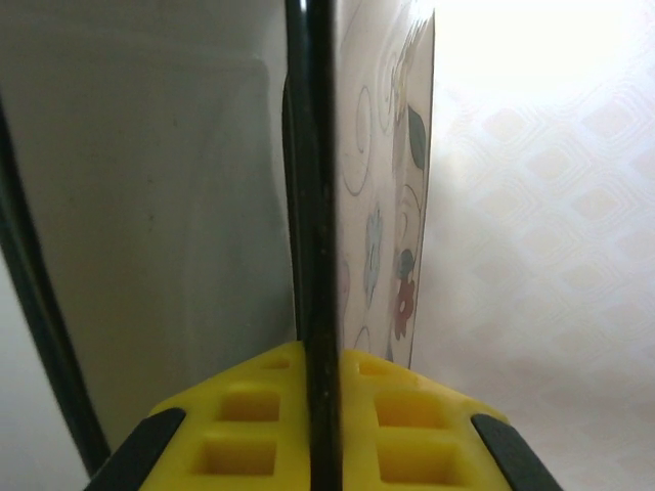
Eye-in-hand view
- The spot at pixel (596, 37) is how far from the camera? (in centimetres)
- Looks like 27.7 cm.
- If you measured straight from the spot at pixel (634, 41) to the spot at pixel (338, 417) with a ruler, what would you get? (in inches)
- They're about 13.3 in apart.
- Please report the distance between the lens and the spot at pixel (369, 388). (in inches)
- 2.8 in, roughly.
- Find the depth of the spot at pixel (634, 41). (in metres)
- 0.271 m from the camera.
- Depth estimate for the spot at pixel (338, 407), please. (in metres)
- The depth is 0.064 m.
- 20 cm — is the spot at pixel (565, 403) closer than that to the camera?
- no
